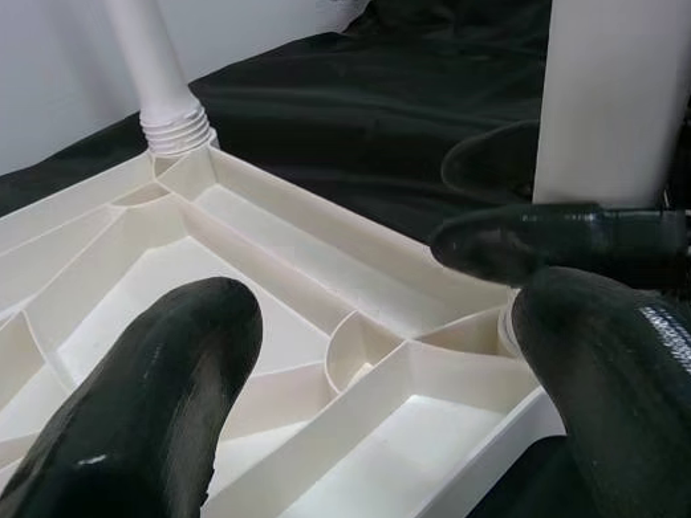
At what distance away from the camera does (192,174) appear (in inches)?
14.69

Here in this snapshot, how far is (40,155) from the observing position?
504mm

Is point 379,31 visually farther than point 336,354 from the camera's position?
Yes

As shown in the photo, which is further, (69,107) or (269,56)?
(269,56)

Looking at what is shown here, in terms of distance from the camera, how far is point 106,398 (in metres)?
0.062

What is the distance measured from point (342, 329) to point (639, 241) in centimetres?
12.9

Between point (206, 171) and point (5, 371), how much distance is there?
0.582 feet

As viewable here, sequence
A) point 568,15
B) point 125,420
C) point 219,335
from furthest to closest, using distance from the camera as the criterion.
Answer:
1. point 568,15
2. point 219,335
3. point 125,420

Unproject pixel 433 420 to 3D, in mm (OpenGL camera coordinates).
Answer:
(34, -63, -212)

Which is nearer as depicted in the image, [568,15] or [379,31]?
[568,15]

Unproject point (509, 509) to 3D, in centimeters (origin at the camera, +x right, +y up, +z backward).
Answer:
(5.7, -8.7, -18.7)

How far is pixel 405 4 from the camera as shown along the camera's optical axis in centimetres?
77.2

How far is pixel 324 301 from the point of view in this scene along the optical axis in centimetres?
26.4

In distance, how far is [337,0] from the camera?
75.4 cm

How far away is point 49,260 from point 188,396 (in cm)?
29.4

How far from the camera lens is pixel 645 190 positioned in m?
0.156

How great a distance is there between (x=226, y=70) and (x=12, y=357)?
0.451m

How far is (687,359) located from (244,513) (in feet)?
0.529

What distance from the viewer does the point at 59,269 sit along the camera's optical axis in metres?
0.321

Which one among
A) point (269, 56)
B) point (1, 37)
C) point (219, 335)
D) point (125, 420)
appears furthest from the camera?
point (269, 56)

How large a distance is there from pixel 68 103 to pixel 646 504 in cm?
56.2

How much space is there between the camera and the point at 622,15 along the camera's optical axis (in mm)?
138

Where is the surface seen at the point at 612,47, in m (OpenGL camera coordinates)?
(0.069, 0.055, -0.142)
